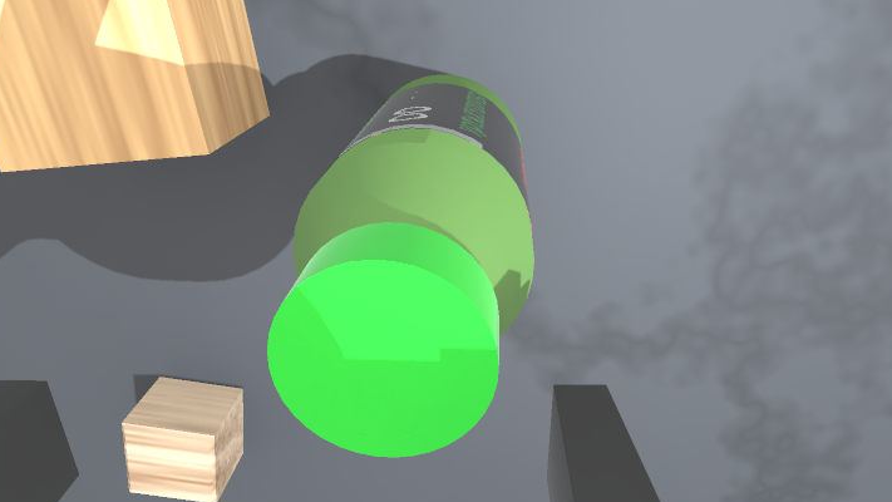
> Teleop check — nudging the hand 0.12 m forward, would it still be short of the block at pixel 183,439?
No.
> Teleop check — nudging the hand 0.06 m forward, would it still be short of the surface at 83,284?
Yes.
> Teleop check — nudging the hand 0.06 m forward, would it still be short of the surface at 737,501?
Yes.
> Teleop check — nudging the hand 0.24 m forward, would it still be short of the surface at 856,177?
No.
